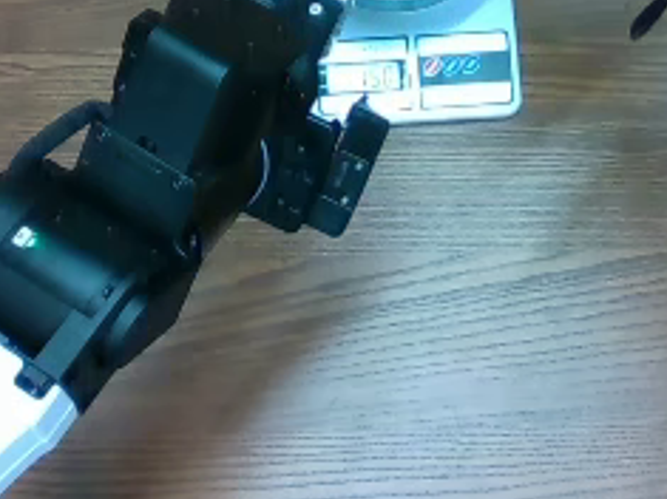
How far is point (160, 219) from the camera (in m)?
0.514
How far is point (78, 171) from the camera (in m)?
0.522
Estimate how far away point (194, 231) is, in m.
0.538
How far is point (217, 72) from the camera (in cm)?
48.8
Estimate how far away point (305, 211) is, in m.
0.641
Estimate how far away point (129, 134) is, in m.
0.509
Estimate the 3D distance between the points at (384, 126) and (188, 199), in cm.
16.0
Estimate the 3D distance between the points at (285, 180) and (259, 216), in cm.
2.6
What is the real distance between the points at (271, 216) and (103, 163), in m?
0.146
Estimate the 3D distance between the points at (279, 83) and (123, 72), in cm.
16.6
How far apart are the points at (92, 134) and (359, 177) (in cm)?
17.3
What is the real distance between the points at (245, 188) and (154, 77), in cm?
10.7
